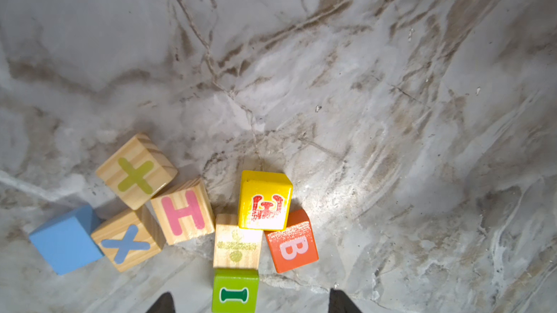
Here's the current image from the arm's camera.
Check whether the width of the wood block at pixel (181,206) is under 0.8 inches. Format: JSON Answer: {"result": false}
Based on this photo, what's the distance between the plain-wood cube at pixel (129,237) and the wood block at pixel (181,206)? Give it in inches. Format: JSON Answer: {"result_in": 1.4}
